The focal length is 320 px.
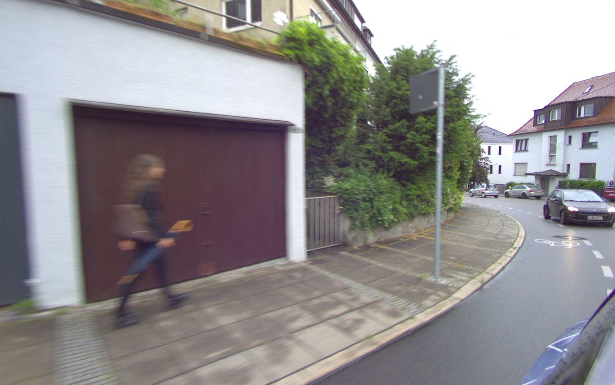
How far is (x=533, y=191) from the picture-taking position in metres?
33.2

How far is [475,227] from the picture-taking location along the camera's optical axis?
34.8 ft

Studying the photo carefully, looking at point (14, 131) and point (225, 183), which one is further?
point (225, 183)

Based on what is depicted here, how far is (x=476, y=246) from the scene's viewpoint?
24.6ft

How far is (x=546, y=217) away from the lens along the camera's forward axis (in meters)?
15.6

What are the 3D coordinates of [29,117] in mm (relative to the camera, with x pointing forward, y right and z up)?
(3178, -2740, 683)

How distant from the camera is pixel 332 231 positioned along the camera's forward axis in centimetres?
661

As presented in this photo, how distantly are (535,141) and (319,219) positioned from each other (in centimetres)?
4333

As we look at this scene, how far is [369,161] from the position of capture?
7.42 m

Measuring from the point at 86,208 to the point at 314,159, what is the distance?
4.87 metres

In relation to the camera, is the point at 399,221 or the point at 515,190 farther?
the point at 515,190

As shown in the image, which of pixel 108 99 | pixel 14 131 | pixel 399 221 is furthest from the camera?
pixel 399 221

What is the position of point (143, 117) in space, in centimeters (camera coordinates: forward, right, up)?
(393, -197, 84)

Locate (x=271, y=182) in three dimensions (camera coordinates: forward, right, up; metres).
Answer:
(5.25, -0.53, 0.10)

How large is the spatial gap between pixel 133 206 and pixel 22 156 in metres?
1.30

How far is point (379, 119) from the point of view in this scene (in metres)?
8.09

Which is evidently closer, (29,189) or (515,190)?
(29,189)

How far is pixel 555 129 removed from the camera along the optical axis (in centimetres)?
3610

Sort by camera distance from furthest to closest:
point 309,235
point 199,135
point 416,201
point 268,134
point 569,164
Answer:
point 569,164, point 416,201, point 309,235, point 268,134, point 199,135

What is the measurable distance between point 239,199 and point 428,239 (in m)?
5.38

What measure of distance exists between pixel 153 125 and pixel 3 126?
1407mm

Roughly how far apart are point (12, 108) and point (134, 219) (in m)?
1.66

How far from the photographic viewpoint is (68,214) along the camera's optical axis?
11.2 ft
